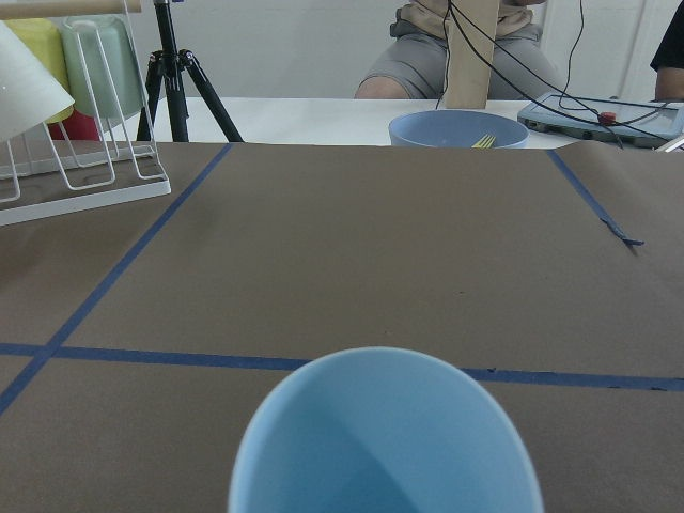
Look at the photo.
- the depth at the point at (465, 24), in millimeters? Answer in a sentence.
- From the viewpoint of this photo, the point at (465, 24) is 1075mm away.
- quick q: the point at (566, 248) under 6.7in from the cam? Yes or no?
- No
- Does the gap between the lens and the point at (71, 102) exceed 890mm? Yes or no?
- No
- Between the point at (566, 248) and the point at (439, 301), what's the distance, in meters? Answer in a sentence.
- Measured in 3D, the distance from the point at (566, 248) to the point at (439, 301) is 0.14m.
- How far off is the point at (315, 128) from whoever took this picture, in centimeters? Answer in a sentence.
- Looking through the camera, the point at (315, 128) is about 104cm away.
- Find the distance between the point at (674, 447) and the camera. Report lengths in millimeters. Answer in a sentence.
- The point at (674, 447) is at a depth of 242mm.
